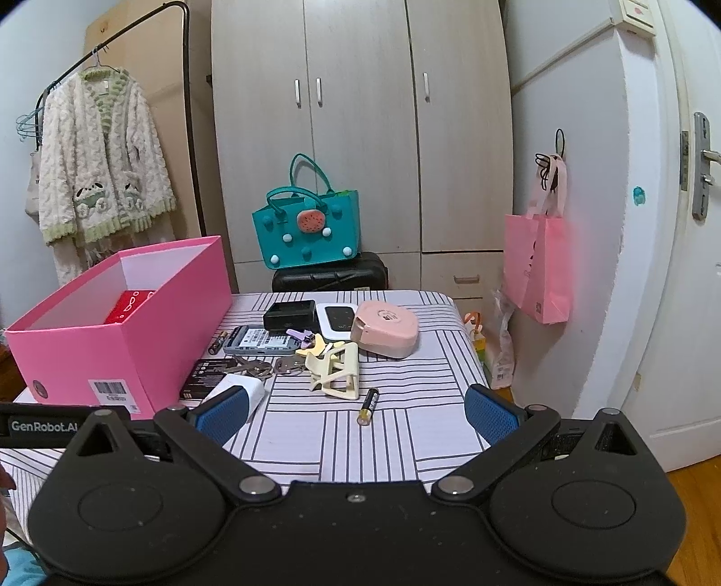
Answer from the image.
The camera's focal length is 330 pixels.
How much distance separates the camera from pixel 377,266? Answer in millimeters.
I'd say 1027mm.
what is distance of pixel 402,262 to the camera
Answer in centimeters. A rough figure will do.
Its depth is about 119cm.
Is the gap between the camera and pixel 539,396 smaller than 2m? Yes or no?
yes
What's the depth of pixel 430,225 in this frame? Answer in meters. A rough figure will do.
1.13m or so.
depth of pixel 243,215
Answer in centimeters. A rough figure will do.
114cm.
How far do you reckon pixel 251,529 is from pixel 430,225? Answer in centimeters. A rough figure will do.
Roughly 117cm in a straight line.
